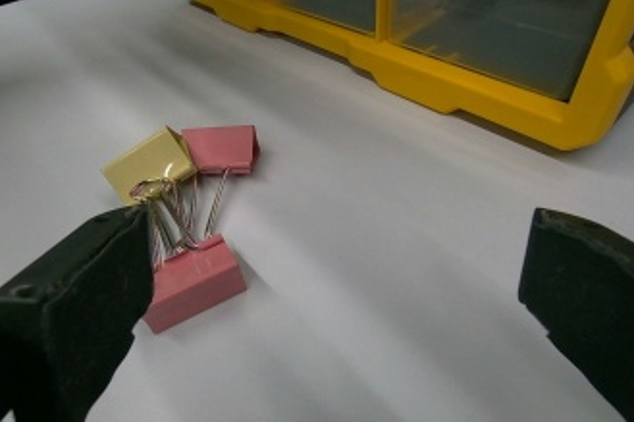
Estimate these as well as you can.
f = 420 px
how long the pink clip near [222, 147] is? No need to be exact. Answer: 4cm
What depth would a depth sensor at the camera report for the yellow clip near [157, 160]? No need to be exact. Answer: 21cm
